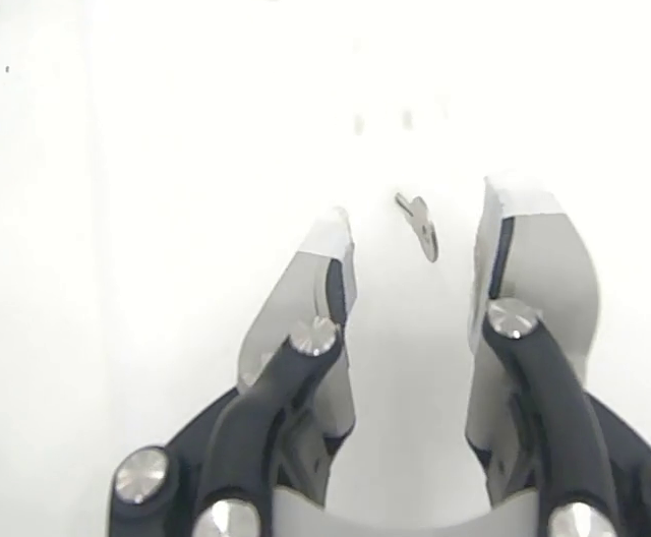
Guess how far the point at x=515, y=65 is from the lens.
approximately 5.9 inches
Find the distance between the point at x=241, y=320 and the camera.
approximately 6.4 inches
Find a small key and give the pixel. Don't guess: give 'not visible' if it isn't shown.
x=418, y=220
